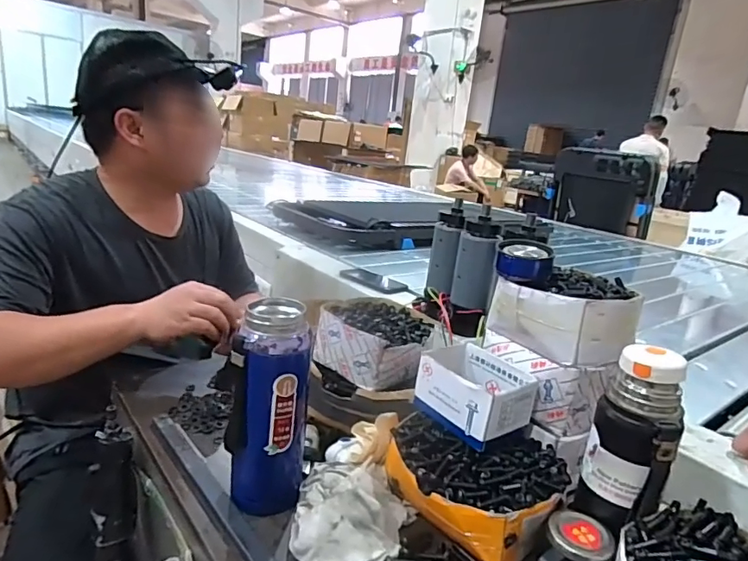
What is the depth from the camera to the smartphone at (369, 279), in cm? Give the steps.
Edges: (343, 270), (403, 292)
Real size across the line of sight ≈ 15.5 cm
Size in pixels = √((403 - 343)² + (292 - 270)²) = 64 px
Focal length ≈ 490 px
Distance = focal length × real size / size in pixels = 490 × 15.5 / 64 = 118.7 cm
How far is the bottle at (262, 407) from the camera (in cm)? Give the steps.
Edges: (276, 298), (258, 516)
Real size across the line of sight ≈ 23.4 cm
Size in pixels = √((276 - 258)² + (516 - 298)²) = 219 px
Distance = focal length × real size / size in pixels = 490 × 23.4 / 219 = 52.4 cm
